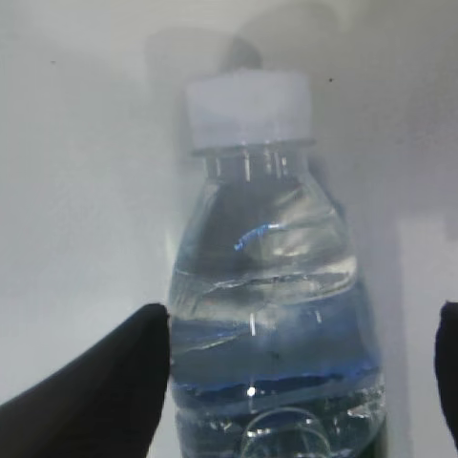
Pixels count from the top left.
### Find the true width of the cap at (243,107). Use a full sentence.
The cap at (243,107) has a width of 1.7 cm.

